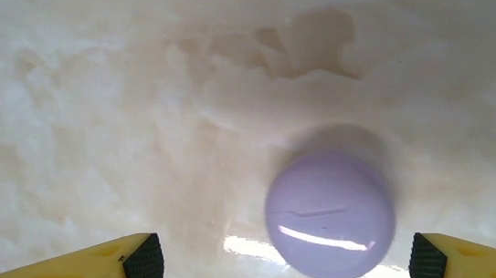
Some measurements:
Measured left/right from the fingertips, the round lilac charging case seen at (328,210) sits 0.6 in right.
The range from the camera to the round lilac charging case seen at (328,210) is 5.2 in.
